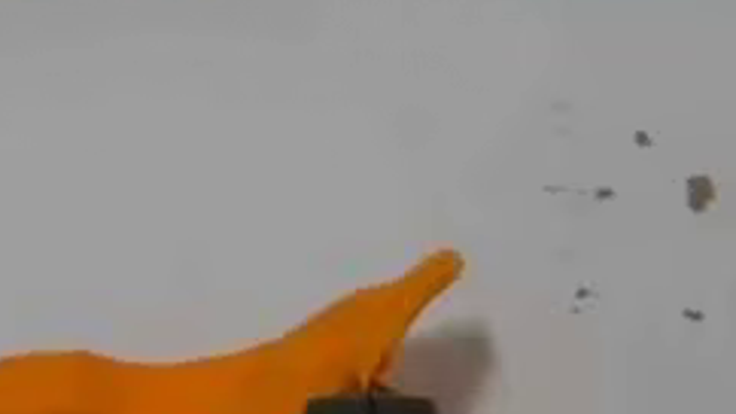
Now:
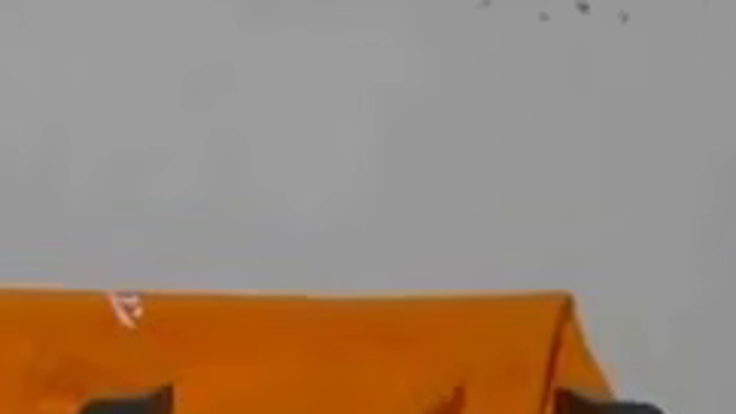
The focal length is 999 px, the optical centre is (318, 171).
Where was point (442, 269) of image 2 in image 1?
out of view
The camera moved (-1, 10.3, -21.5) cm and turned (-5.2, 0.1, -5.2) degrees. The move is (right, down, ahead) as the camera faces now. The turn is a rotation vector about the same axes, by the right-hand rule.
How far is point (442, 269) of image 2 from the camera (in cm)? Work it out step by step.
Match in image 1: out of view, so can't triangulate
Depth by eye: about 38.3 cm
